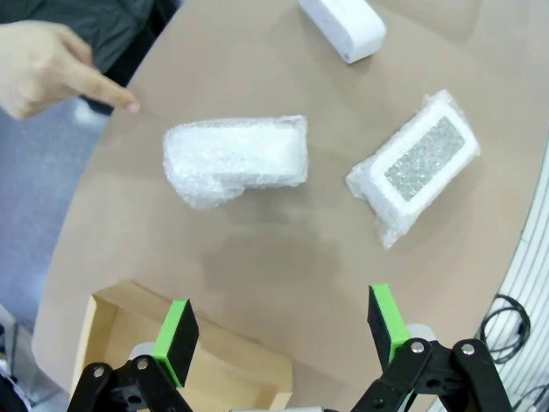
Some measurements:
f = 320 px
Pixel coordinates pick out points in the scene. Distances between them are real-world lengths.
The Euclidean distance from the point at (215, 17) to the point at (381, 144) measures 29.3 cm.
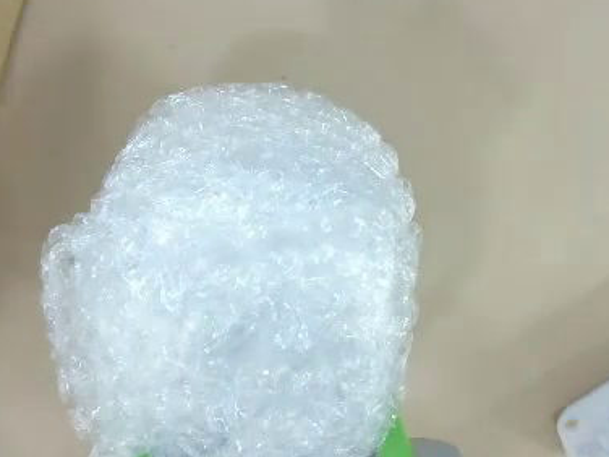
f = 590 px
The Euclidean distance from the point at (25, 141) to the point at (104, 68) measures 5.9 cm.
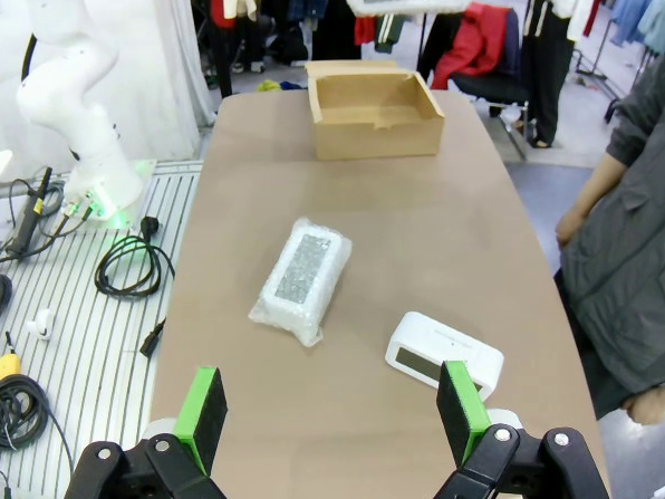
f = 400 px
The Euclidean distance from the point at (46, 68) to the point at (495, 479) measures 81.6 cm.
